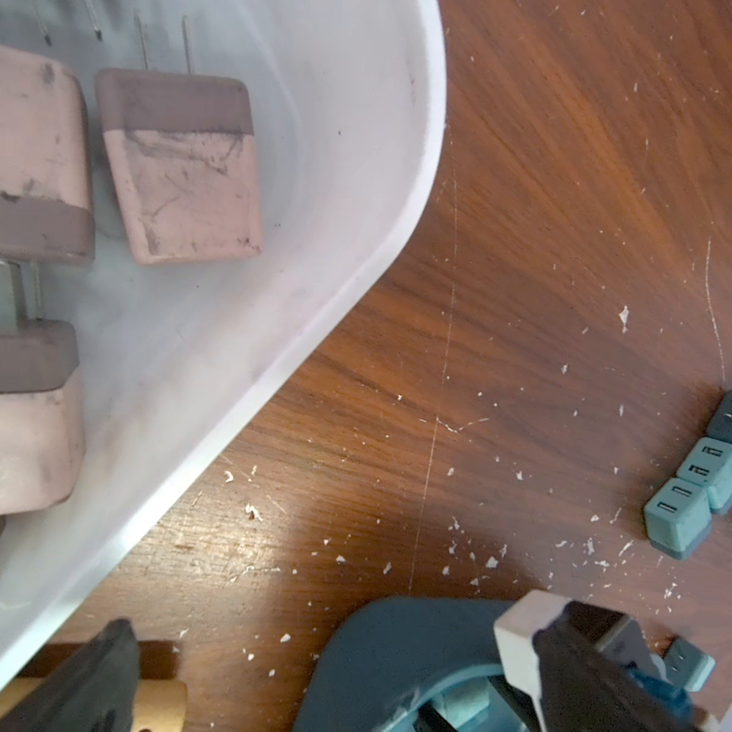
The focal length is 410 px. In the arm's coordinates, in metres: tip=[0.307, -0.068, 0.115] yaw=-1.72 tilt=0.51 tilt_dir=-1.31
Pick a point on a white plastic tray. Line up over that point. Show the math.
White plastic tray: at (196, 339)
Going straight down, the gripper lands at: (233, 456)
Gap right in the image ≈ -0.012 m
Gap up in the image ≈ 0.049 m
Image right, in the arm's axes = (cos(yaw), sin(yaw)) = (cos(-1.72), sin(-1.72)) = (-0.149, -0.989)
Image up, in the arm's axes = (-sin(yaw), cos(yaw)) = (0.989, -0.149)
Move = gap right × image right + gap up × image up = -0.012 × (-0.149, -0.989) + 0.049 × (0.989, -0.149) = (0.050, 0.005) m
New position = tip + move = (0.307, -0.068) + (0.050, 0.005) = (0.357, -0.063) m
Distance to move = √(0.050² + 0.005²) = 0.050 m
Lined up before moving (within 0.02 m)? 0.050 ≥ 0.02, so no
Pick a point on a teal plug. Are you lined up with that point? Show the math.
Teal plug: at (712, 468)
Going straight down, the gripper lands at: (233, 456)
Gap right in the image ≈ 0.354 m
Gap up in the image ≈ -0.069 m
Image right, in the arm's axes = (cos(yaw), sin(yaw)) = (cos(-1.72), sin(-1.72)) = (-0.149, -0.989)
Image up, in the arm's axes = (-sin(yaw), cos(yaw)) = (0.989, -0.149)
Move = gap right × image right + gap up × image up = 0.354 × (-0.149, -0.989) + (-0.069) × (0.989, -0.149) = (-0.121, -0.340) m
New position = tip + move = (0.307, -0.068) + (-0.121, -0.340) = (0.186, -0.408) m
Distance to move = √((-0.121)² + (-0.340)²) = 0.361 m
Lined up (within 0.02 m)? 0.361 ≥ 0.02, so no
